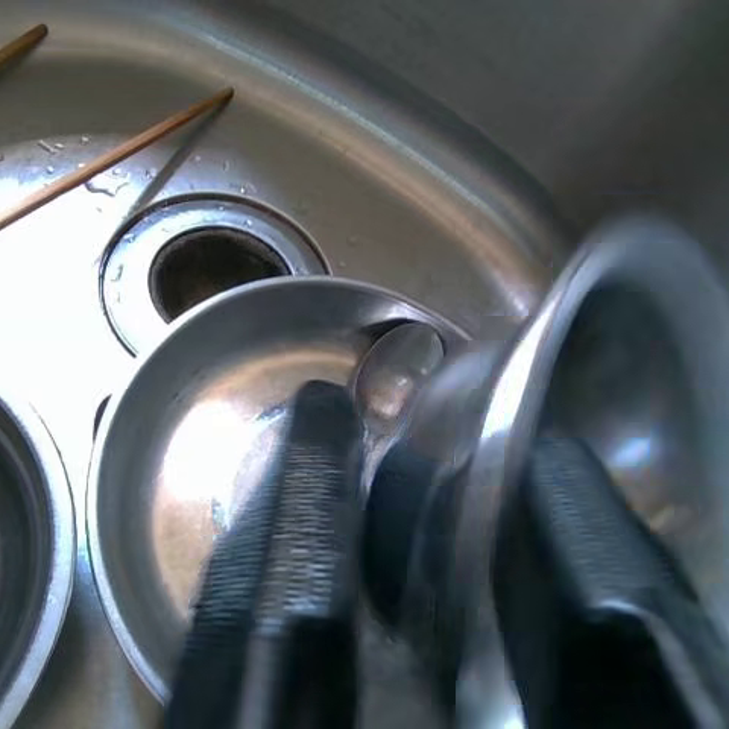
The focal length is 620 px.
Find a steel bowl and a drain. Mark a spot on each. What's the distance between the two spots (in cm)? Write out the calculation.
Steel bowl: at (187, 436), depth ≈ 24.1 cm
Drain: at (187, 249), depth ≈ 29.6 cm
Offset across the image ≈ 8.4 cm
Depth offset = 29.6 − 24.1 = 5.5 cm
Total distance = √(offset across the image² + depth offset²) = √(8.4² + 5.5²) = 10.0 cm
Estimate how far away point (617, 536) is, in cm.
6.4
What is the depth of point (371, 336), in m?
0.28
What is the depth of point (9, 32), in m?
0.29
